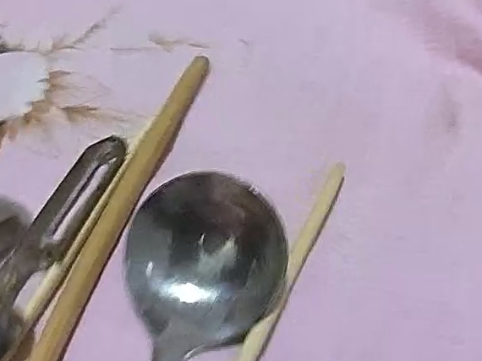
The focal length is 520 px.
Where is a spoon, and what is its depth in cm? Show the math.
Location: (207, 249)
Endpoints: (130, 296), (276, 297)
Size in the image = √((276 − 130)² + (297 − 296)²) = 146 px
Actual size ≈ 3.8 cm
Depth = focal length × actual size ÷ size in the image = 520 × 3.8 ÷ 146 = 13.5 cm
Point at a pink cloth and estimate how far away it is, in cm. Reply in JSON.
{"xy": [442, 287], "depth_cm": 15.4}
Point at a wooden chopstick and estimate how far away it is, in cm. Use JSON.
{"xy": [113, 216], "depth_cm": 15.8}
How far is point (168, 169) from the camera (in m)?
0.176
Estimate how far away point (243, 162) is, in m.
0.182
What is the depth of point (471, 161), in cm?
19.2
